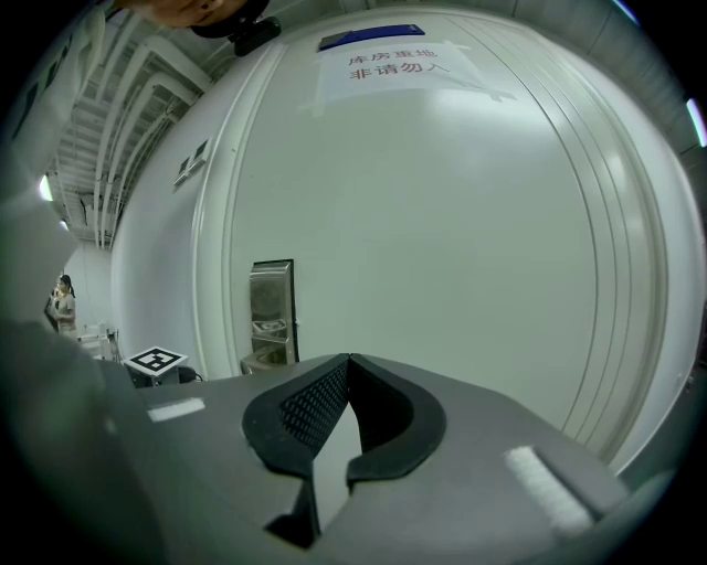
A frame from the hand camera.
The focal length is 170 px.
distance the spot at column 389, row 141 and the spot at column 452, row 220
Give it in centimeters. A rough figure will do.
13cm or so.
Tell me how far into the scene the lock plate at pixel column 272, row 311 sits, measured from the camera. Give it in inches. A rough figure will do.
8in or so.
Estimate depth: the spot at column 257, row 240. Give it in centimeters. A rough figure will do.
The camera is 22cm from the spot at column 257, row 240.
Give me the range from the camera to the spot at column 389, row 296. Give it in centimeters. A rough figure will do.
Approximately 17cm.
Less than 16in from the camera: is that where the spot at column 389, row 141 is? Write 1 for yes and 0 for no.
1
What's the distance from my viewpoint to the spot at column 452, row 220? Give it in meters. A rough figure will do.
Depth: 0.16m.
